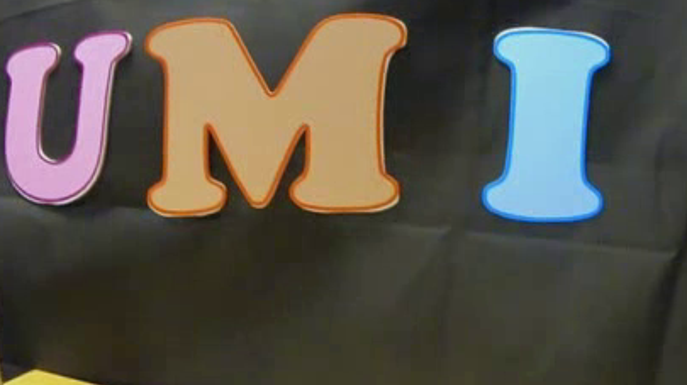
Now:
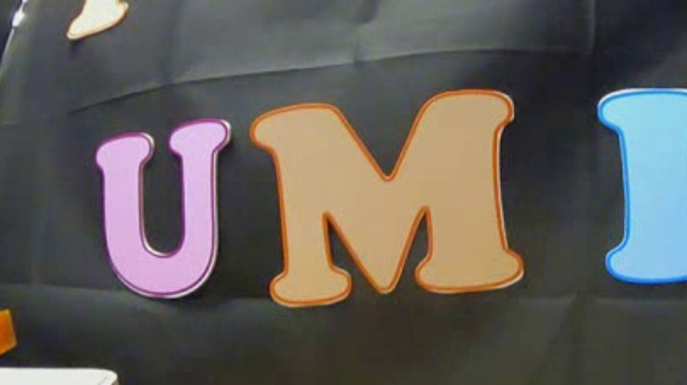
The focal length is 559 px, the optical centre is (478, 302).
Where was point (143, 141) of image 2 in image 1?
[51, 51]
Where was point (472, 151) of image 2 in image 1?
[359, 73]
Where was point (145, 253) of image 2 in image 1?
[38, 160]
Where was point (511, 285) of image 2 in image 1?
[385, 210]
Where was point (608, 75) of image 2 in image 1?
[509, 12]
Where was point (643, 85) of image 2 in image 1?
[544, 25]
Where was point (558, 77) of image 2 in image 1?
[458, 9]
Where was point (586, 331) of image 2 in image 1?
[456, 264]
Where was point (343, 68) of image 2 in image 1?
out of view
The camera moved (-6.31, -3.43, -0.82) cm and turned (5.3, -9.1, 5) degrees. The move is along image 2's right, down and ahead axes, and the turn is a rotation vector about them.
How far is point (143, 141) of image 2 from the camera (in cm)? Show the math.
Same point in image 1: (51, 51)
Lens distortion: too large to triangulate
Depth: about 74.3 cm
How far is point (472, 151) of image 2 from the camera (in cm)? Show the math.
Same point in image 1: (359, 73)
Lens distortion: too large to triangulate
Depth: about 69.1 cm
